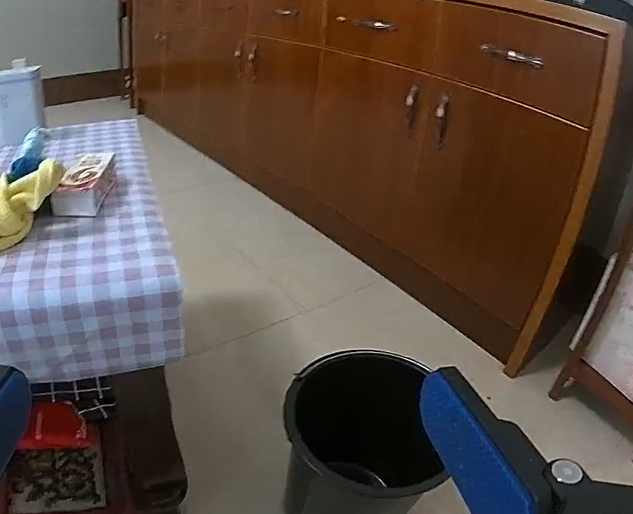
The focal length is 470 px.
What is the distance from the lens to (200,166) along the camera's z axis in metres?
1.829

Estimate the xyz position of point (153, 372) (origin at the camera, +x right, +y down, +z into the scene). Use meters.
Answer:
(-0.182, 0.134, 0.498)

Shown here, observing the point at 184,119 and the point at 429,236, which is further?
the point at 184,119

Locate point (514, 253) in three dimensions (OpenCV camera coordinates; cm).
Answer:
(42.8, -0.4, 93.6)

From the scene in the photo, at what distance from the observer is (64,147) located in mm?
637

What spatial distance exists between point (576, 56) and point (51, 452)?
1095 mm

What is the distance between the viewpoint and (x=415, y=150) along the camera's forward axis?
107.6cm

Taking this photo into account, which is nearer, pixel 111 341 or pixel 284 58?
pixel 111 341

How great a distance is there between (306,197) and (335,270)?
292 mm

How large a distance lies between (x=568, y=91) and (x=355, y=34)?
1.903 feet

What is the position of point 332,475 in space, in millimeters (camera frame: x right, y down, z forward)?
(27, 244, 482)

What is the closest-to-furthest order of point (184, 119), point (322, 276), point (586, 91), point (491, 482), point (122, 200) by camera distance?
point (491, 482), point (122, 200), point (586, 91), point (322, 276), point (184, 119)

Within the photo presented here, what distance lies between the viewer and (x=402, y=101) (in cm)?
106.0

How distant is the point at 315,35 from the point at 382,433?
3.392ft

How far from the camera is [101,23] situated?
2.467m

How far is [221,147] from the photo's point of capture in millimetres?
1807

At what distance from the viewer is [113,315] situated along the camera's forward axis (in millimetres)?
375

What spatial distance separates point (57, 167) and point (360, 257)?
1018mm

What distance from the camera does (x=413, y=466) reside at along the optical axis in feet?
2.203

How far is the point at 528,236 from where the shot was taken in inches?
35.39

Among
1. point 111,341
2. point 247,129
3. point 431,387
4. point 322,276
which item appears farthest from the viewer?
point 247,129

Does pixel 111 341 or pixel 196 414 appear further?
pixel 196 414

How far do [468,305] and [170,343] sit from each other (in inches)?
32.57
